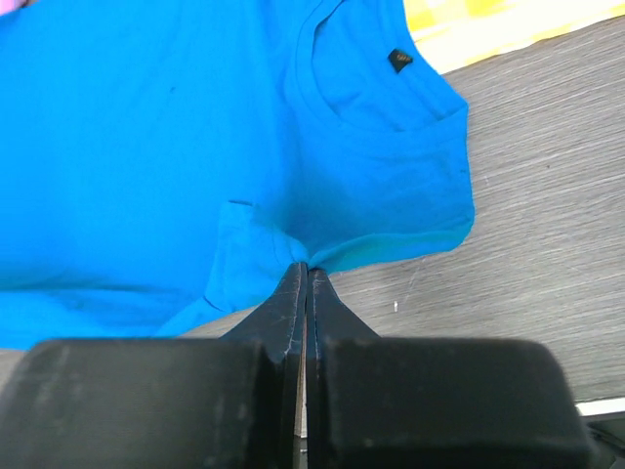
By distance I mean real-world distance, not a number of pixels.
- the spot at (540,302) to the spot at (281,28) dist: 322 mm
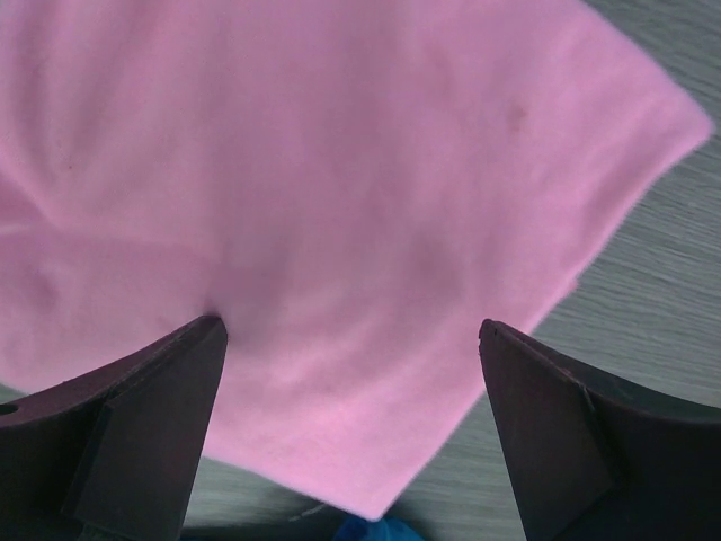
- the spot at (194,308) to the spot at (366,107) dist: 84 mm
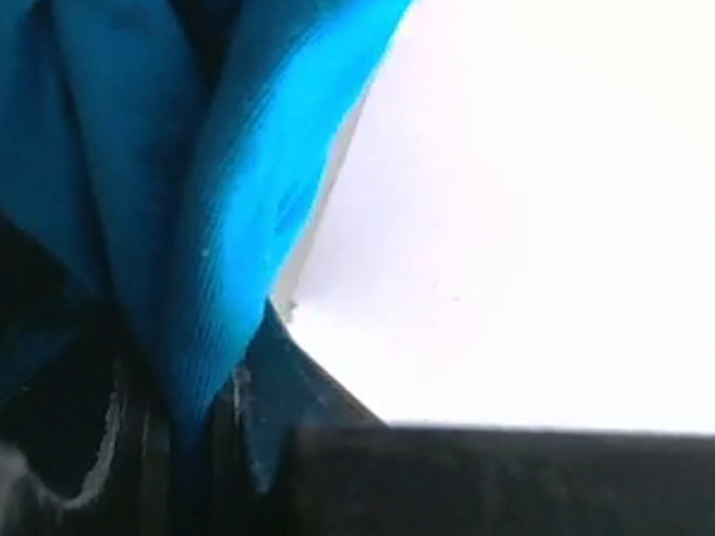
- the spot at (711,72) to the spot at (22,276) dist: 683 mm
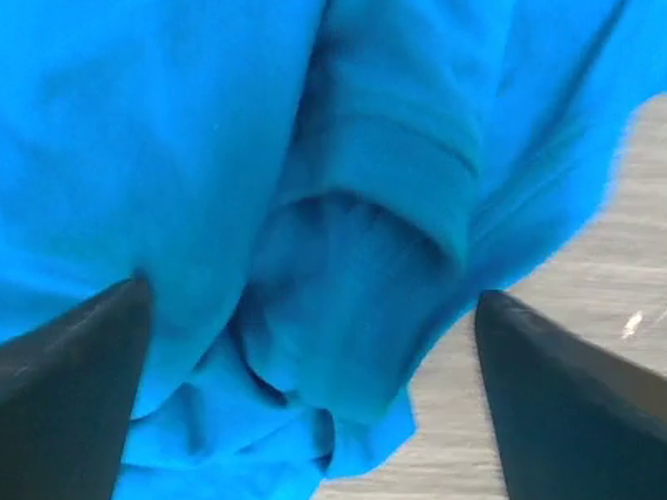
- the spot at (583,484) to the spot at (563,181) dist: 115 mm
